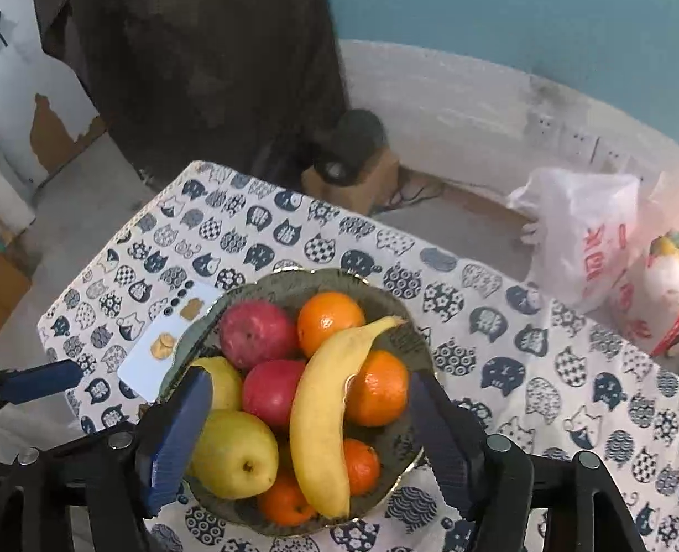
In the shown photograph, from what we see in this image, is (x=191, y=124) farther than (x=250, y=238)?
Yes

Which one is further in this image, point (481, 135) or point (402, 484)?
point (481, 135)

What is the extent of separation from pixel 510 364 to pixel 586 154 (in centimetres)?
61.7

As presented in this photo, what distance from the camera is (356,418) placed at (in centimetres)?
25.1

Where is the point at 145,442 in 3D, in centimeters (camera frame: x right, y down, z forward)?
(-4.8, 4.2, 6.9)

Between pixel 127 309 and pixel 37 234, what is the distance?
1.613 meters

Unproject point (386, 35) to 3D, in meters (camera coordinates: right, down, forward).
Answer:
(0.129, -0.585, 0.675)

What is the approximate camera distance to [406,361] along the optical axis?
0.274 metres

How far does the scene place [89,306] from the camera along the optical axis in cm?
39.7

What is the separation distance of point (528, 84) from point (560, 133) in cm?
12.8

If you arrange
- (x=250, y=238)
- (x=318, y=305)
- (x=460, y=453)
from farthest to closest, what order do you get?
(x=250, y=238) > (x=318, y=305) > (x=460, y=453)

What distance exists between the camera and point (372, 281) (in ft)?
1.195

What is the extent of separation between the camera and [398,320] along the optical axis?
268 mm

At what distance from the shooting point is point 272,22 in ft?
1.890

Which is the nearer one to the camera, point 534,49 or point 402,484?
point 402,484

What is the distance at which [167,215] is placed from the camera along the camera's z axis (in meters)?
0.486

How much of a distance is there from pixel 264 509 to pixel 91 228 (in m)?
1.503

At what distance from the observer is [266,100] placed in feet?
2.269

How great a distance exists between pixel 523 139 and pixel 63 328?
3.198 feet

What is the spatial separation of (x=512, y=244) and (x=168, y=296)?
80.3cm

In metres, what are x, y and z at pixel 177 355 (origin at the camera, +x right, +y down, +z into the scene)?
(-0.160, 0.078, 0.303)

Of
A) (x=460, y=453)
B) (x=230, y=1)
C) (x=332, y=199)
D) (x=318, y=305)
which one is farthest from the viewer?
(x=332, y=199)

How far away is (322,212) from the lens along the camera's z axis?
0.414 m
